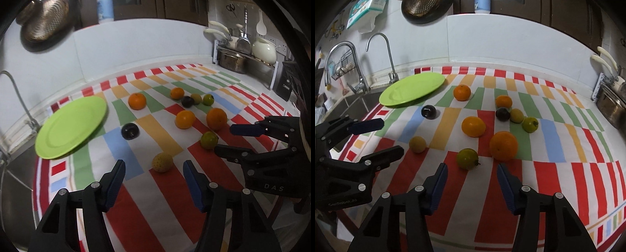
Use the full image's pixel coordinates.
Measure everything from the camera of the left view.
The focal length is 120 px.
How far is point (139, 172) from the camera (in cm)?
15.7
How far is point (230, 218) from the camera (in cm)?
9.4
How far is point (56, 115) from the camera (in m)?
0.266
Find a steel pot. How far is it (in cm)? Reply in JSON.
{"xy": [232, 60], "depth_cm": 46.2}
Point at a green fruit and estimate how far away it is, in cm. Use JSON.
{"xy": [209, 139], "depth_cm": 16.2}
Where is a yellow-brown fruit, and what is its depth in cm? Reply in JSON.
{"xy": [162, 162], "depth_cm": 14.4}
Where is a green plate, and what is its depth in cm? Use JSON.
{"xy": [71, 126], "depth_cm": 23.6}
